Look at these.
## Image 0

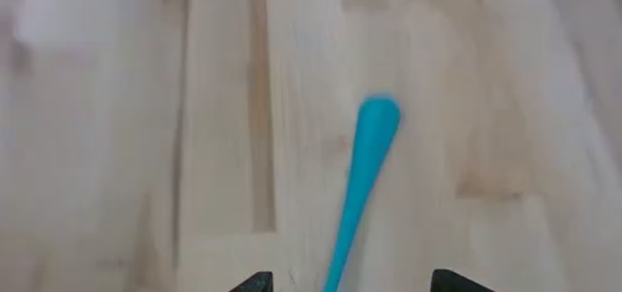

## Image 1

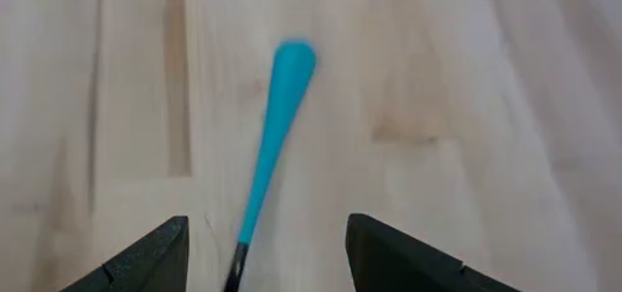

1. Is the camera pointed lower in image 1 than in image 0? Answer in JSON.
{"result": "yes"}
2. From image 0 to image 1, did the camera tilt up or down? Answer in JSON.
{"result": "down"}
